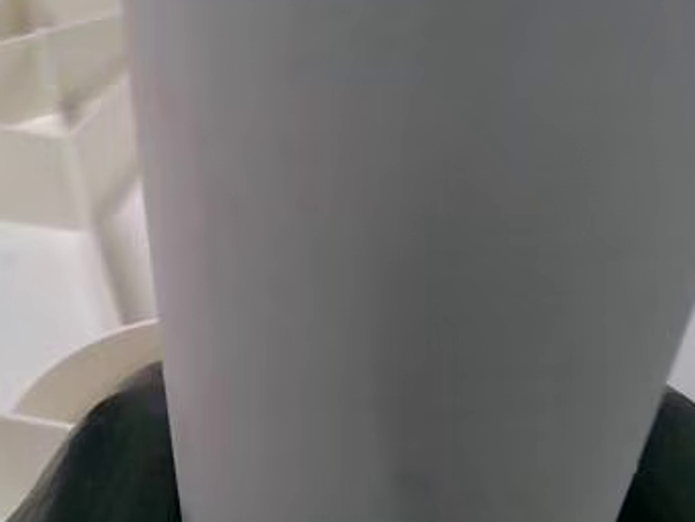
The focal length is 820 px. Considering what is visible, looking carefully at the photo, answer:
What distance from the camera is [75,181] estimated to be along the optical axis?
0.232 metres

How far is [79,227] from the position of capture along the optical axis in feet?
0.760

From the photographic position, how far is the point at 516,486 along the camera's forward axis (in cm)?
5.3

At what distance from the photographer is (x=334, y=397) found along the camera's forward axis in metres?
0.051

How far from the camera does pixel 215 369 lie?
0.053 meters

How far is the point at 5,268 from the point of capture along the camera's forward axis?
0.220 m

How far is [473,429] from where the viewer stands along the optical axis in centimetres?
5.1

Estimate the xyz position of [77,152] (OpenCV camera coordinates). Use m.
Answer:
(-0.077, -0.031, 0.232)

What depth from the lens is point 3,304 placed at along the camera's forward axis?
0.207 metres

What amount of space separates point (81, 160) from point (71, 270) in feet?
0.111

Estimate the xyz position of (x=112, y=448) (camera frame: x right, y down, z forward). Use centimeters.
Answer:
(-1.9, 1.5, 6.4)

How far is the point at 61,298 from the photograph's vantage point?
20.9 centimetres

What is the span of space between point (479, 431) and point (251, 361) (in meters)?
0.015

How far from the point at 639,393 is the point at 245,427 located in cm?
2.6

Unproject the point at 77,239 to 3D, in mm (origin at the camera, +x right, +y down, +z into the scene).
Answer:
(-77, -6, 230)
